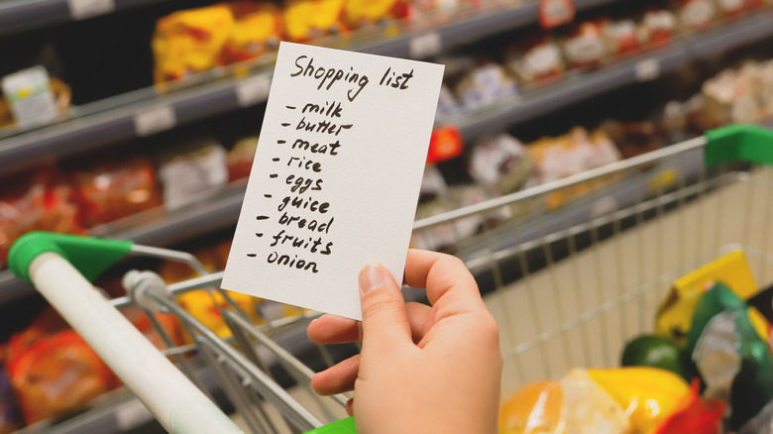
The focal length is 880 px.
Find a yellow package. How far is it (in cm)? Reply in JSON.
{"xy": [696, 288], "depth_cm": 91.4}
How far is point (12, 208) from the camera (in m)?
1.117
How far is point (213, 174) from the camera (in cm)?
127.6
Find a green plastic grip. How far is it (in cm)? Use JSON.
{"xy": [68, 250], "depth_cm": 72.8}
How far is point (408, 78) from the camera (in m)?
0.580
